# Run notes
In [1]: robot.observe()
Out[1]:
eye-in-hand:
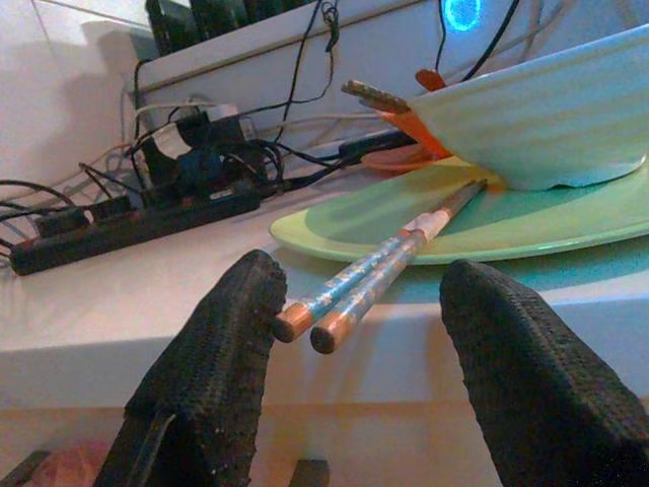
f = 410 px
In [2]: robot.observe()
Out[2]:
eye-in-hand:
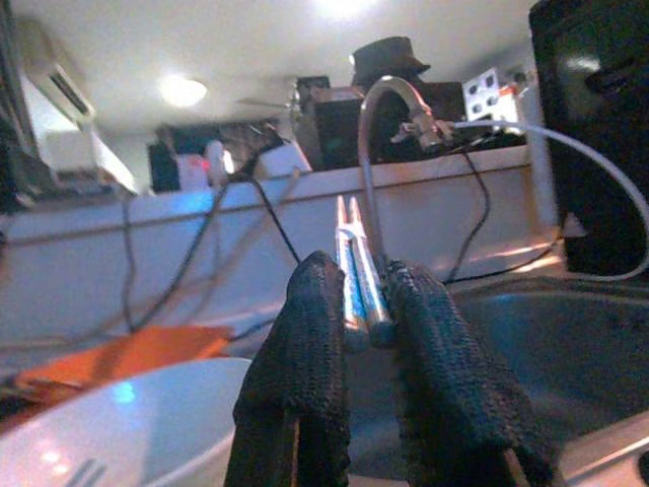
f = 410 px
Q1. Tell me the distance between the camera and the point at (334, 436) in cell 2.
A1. around 5.8 cm

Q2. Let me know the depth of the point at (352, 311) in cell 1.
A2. around 9.8 cm

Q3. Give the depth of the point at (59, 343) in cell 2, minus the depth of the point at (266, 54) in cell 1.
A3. -9.5 cm

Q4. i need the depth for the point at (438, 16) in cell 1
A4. around 55.1 cm

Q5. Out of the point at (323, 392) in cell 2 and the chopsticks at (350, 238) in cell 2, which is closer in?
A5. the point at (323, 392) in cell 2

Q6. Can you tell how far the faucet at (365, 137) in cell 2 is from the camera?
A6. around 63.8 cm

